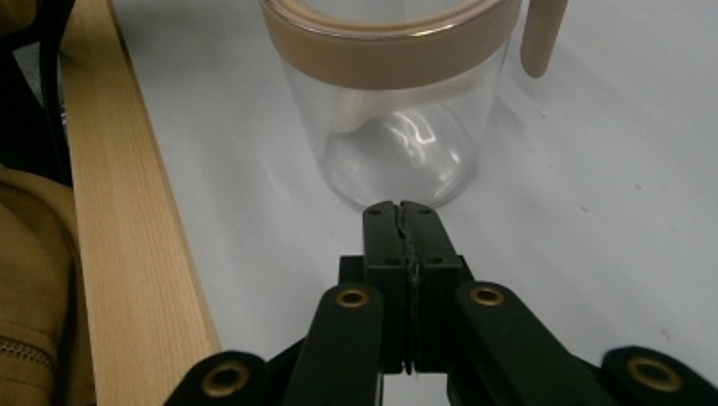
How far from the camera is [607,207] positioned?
6.55 inches

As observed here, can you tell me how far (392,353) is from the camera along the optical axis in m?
0.077

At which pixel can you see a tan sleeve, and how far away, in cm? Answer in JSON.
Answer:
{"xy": [20, 288], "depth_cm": 17.7}

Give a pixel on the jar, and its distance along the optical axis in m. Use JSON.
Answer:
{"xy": [392, 108], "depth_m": 0.114}

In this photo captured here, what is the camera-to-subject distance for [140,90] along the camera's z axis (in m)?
0.234

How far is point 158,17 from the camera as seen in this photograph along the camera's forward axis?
26.8 centimetres

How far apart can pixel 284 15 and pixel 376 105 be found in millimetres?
34

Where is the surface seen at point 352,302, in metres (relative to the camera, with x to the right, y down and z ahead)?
(-0.001, 0.018, 0.072)

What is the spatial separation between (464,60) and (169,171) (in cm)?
15.9

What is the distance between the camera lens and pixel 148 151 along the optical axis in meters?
0.230

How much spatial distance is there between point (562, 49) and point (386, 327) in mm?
207

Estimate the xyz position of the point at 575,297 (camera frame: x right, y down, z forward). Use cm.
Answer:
(8.4, 3.7, 14.9)

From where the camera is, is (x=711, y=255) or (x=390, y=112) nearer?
(x=390, y=112)

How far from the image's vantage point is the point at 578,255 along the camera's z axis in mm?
157

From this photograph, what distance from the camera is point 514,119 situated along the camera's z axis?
0.640ft

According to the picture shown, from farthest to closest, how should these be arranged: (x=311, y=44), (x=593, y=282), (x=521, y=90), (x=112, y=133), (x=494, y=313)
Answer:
(x=112, y=133), (x=521, y=90), (x=593, y=282), (x=311, y=44), (x=494, y=313)

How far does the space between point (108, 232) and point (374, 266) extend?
0.183 meters

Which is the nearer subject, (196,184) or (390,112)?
(390,112)

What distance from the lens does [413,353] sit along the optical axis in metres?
0.078
